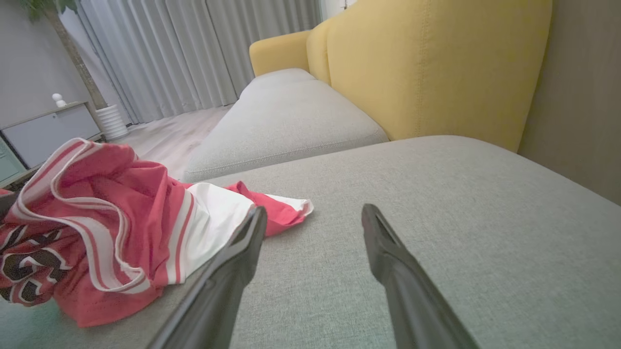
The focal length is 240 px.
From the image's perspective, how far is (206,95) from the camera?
337.9 centimetres

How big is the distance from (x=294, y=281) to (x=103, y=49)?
14.061ft

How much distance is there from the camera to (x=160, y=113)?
341.4 centimetres

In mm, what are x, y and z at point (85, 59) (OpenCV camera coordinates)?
(-2702, -1614, 2727)

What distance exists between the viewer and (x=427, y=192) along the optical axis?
0.280m

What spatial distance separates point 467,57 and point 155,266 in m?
0.619

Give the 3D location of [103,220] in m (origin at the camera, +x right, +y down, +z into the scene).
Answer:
(-0.178, 0.023, 0.200)

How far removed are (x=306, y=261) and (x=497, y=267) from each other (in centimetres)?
15.6

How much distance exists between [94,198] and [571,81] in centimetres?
80.0

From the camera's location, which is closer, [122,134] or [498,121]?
[498,121]

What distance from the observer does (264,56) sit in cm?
249.7

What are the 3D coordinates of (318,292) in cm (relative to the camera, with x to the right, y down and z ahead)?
(0.6, 7.9, 19.1)

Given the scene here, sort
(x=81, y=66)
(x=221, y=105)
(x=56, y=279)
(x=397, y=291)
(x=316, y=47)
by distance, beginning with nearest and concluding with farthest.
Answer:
(x=397, y=291) → (x=56, y=279) → (x=316, y=47) → (x=81, y=66) → (x=221, y=105)

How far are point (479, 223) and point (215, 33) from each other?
3.777 metres

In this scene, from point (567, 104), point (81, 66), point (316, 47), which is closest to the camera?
point (567, 104)

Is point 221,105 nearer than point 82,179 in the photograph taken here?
No

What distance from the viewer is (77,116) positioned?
7.236 feet

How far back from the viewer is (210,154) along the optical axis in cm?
62.3

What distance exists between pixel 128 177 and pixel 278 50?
8.780ft

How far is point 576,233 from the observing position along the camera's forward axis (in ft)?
0.661

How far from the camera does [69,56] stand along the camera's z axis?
2.383 meters

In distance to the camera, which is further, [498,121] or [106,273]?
[498,121]

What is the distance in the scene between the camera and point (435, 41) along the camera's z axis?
45.8 cm
